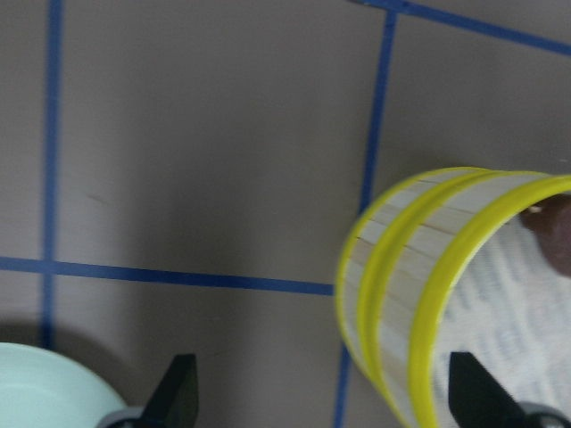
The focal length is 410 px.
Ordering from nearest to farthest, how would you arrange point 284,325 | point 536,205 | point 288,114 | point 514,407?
point 514,407 < point 536,205 < point 288,114 < point 284,325

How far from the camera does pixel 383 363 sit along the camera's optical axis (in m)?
0.28

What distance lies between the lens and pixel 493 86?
359 millimetres

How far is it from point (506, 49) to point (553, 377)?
0.27 meters

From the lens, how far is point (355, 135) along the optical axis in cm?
34.2

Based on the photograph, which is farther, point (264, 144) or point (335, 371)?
point (335, 371)

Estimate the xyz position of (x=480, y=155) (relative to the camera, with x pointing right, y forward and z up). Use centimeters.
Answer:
(17.0, 36.4, 5.3)

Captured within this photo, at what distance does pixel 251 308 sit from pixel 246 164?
0.390 feet

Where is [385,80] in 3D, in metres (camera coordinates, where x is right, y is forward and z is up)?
(0.081, 0.340, 0.111)

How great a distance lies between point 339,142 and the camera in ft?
1.11

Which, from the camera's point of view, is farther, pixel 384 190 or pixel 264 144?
pixel 384 190

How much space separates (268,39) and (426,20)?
0.437 feet

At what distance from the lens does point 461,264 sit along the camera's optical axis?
235 mm

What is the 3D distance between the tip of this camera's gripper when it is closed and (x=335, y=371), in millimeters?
223

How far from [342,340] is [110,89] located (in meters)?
0.28

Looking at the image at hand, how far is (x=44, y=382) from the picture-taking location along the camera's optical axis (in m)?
0.32

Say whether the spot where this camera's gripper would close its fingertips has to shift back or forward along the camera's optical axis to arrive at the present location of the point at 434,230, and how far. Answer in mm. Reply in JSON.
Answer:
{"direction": "forward", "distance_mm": 101}

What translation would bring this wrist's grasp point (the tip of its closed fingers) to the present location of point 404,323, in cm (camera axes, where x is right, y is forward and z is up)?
(5.9, 9.2, -0.8)

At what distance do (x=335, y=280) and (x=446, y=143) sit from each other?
0.499ft

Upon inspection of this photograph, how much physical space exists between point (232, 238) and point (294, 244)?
5.2 cm

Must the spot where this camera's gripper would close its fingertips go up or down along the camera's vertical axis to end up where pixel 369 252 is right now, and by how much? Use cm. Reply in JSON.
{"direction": "up", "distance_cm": 3.0}

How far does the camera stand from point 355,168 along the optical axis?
345 millimetres

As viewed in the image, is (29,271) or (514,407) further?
(29,271)

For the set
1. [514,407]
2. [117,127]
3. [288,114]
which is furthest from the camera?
[288,114]

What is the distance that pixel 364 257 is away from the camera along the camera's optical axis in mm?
311

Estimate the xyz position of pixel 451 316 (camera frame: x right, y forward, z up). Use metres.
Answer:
(0.112, 0.283, -0.069)

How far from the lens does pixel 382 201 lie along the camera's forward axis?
1.112 feet
